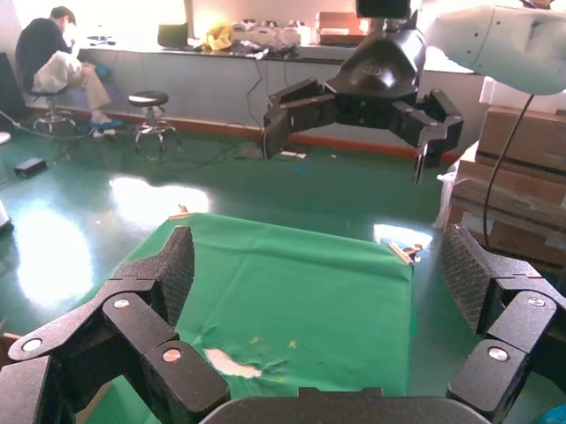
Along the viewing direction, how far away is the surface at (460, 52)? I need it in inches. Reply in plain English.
Its depth is about 20.9 inches.

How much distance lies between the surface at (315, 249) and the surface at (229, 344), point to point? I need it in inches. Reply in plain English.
Around 11.6 inches, point to point.

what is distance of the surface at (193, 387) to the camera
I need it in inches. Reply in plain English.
I'd estimate 3.1 inches.

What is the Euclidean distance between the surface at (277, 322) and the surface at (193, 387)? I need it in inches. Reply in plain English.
My estimate is 22.8 inches.

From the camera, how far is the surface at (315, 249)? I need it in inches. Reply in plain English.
Close to 32.0 inches.

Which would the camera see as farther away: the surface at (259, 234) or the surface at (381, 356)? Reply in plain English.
The farther one is the surface at (259, 234).

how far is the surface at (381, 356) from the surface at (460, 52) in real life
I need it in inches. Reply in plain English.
It's about 18.1 inches.

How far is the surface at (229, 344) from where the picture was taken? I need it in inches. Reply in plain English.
Depth: 23.4 inches.

